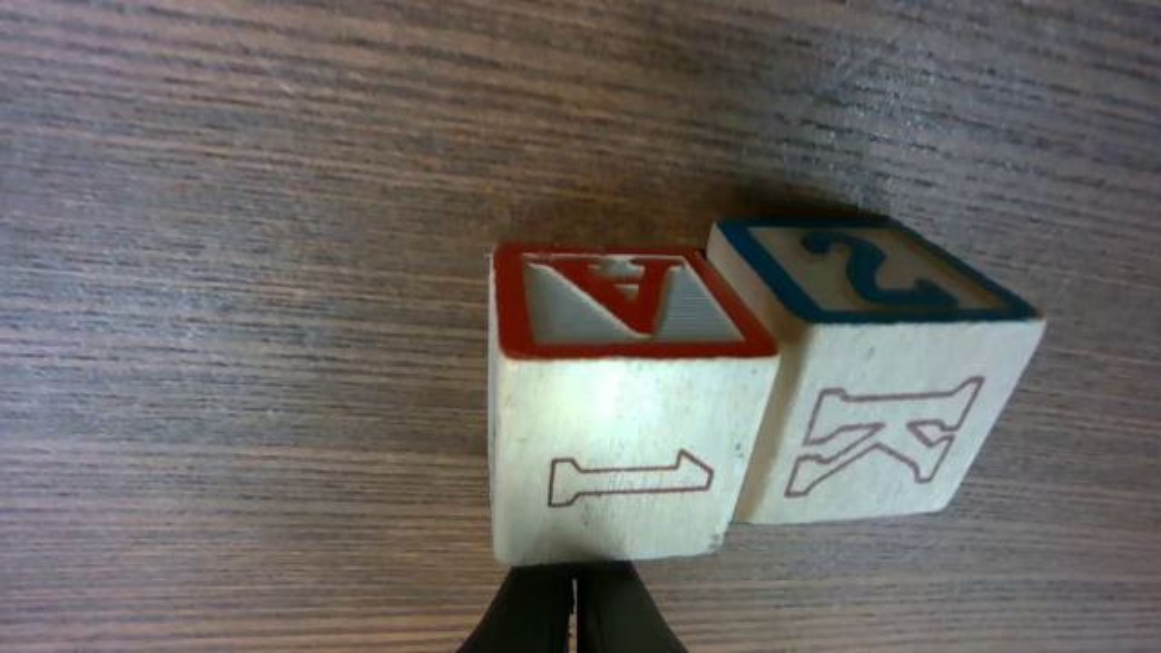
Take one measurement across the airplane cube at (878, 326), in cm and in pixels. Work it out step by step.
True size ~ 4.0 cm
Edges: (871, 221), (892, 514)
Apparent size = sqrt((892 - 871)**2 + (514 - 221)**2) = 294 px
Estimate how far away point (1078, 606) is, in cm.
16.0
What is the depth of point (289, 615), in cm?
11.7
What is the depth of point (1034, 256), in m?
0.094
